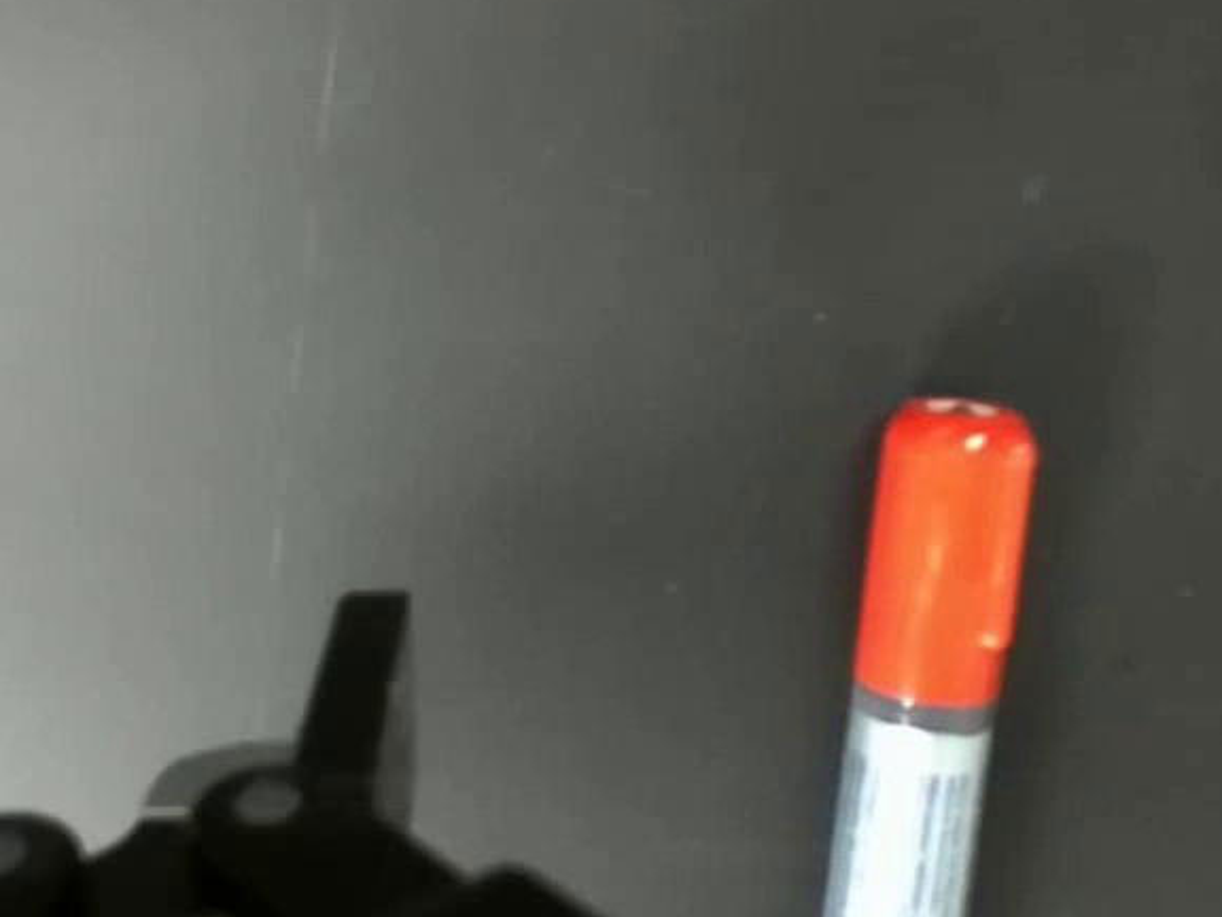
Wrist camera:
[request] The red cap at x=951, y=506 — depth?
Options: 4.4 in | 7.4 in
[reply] 7.4 in
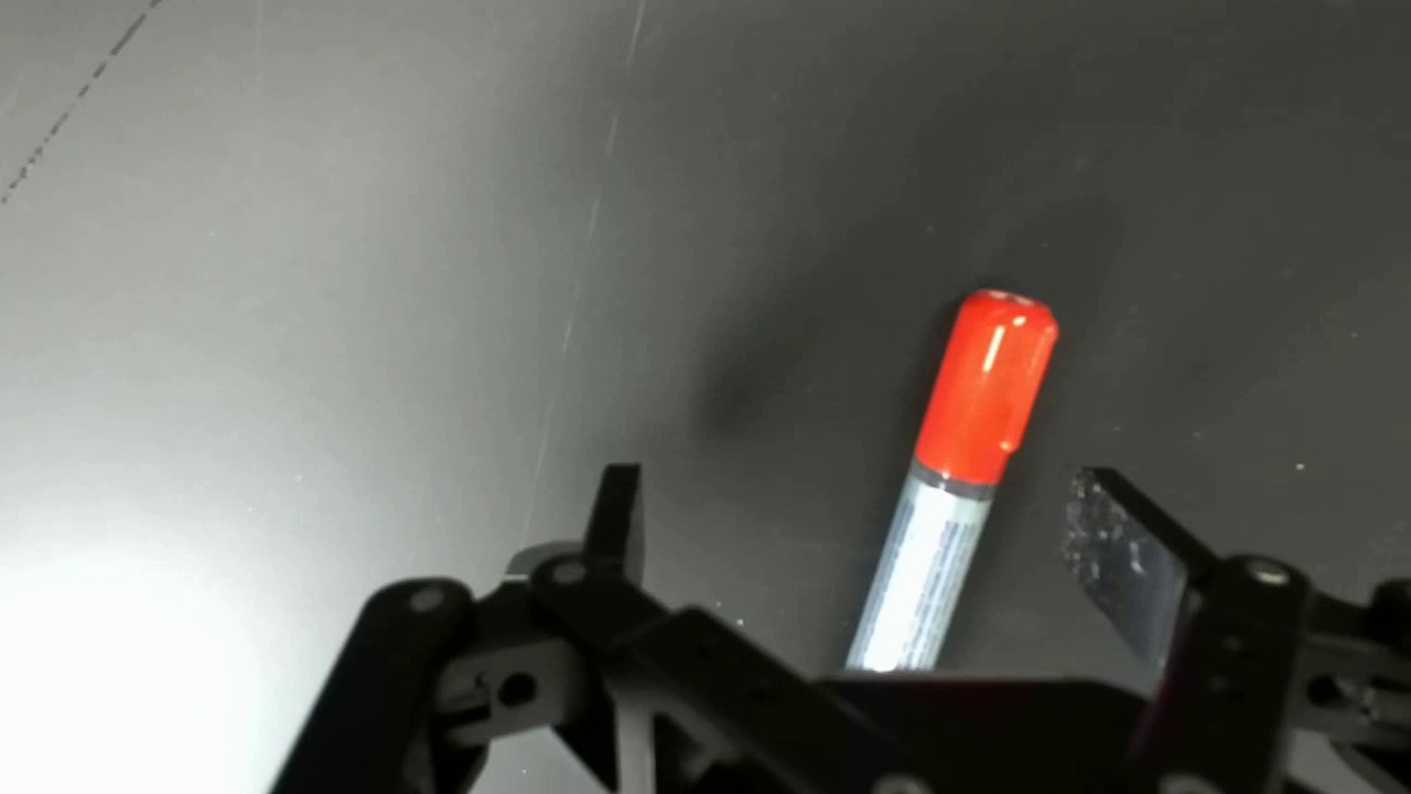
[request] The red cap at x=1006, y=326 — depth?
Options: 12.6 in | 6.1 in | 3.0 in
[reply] 6.1 in
